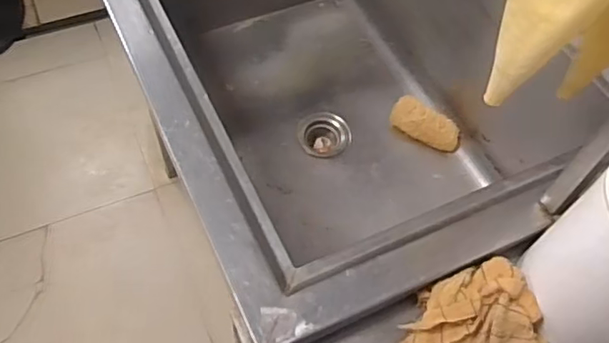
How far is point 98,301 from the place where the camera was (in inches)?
57.62

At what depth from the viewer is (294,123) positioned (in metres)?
1.292

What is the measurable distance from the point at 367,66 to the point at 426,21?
9.61 inches

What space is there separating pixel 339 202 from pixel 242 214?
0.523 m

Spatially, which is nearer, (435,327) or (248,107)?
(435,327)

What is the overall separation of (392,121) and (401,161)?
0.320 feet

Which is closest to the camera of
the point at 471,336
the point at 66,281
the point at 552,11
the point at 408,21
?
the point at 552,11

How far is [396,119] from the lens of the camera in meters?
1.262

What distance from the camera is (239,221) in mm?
680

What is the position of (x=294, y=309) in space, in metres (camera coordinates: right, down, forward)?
(-0.011, 0.153, 0.627)

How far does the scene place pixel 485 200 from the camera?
0.736m

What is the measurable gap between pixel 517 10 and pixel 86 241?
1355 mm

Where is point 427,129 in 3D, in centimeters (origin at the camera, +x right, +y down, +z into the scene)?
(26.5, -9.0, 122.3)

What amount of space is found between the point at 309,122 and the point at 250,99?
0.154m

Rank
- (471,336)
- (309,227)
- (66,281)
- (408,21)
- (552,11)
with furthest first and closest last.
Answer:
(66,281)
(408,21)
(309,227)
(471,336)
(552,11)

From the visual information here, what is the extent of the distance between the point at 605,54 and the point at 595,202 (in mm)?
182

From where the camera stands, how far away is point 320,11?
1452 mm

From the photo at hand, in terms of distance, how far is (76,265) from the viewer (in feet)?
5.064

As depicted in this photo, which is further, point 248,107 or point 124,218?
point 124,218

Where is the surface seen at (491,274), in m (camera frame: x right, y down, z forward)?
(0.219, 0.120, 0.665)

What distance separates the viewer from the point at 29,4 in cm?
211.2

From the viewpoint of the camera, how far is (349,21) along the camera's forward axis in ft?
4.774

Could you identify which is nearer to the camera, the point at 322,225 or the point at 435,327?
the point at 435,327
